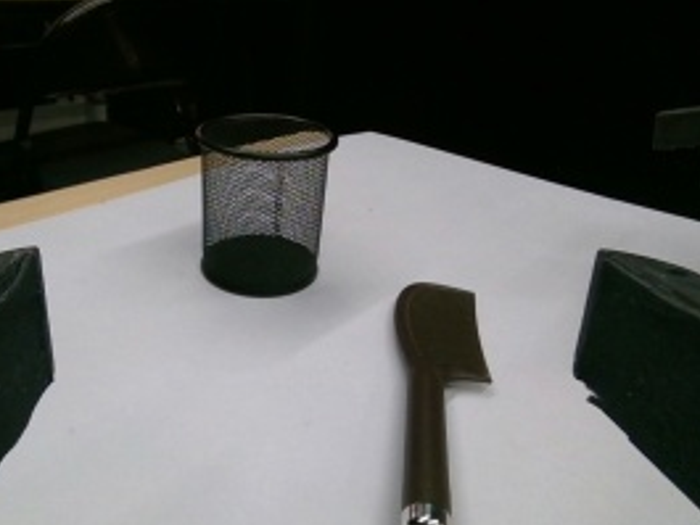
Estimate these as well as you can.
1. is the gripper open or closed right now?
it's open
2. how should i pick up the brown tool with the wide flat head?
grip it around its narrow handle and lift it steadily, since the wide head may make it tip.
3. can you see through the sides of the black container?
yes, they're mesh
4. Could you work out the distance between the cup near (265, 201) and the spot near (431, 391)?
14.6 cm
